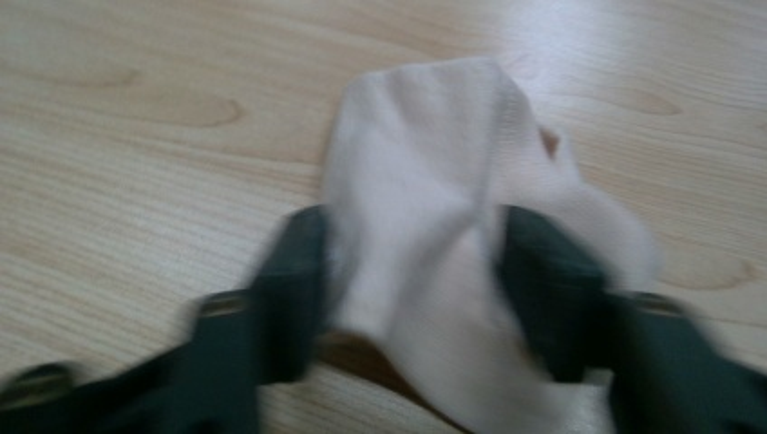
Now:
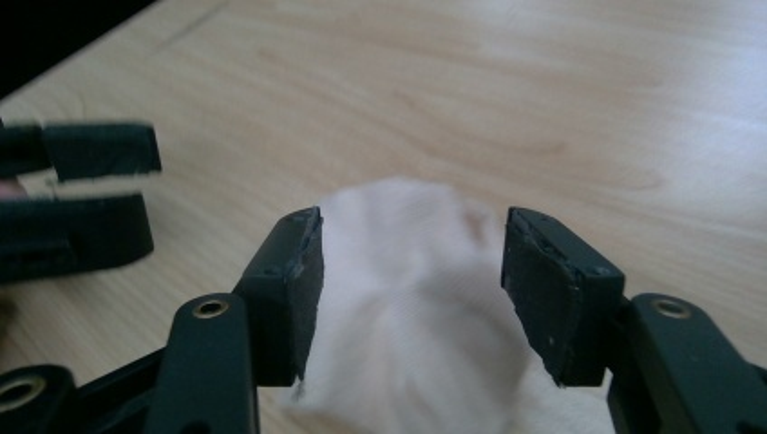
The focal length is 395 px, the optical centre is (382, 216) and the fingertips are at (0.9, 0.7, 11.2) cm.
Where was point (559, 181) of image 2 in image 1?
[116, 124]
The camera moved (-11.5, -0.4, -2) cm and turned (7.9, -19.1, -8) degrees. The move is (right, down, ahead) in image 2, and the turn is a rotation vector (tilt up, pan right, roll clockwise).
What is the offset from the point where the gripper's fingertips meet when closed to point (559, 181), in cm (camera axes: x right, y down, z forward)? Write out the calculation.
Same point in image 1: (116, 124)
Lens distortion: small
Without the rotation = (116, 124) rotated by (-7.9, 19.1, 8) degrees = (290, 167)
Parallax in x = 290 − 559 = -269 px
Pixels from centre = 290 − 382 = -92 px
Depth = (focal length × move right − pixels from centre × move ahead) ÷ parallax = (395 × (-11.5) − (-92) × (-2)) ÷ (-269) = (-4542.5 − 184) ÷ (-269) = -4726.5 ÷ (-269) = 17.6 cm
Right of the camera = (x − centre x) × depth ÷ focal length = (559 − 382) × 17.6 ÷ 395 = 7.9 cm
Down from the camera = (y − centre y) × depth ÷ focal length = (181 − 216) × 17.6 ÷ 395 = -1.6 cm
From the fingertips = (right, down, depth) − fingertips = (7.9, -1.6, 17.6) − (0.9, 0.7, 11.2) = (7.0, -2.3, 6.4) cm
Between the fingers? no
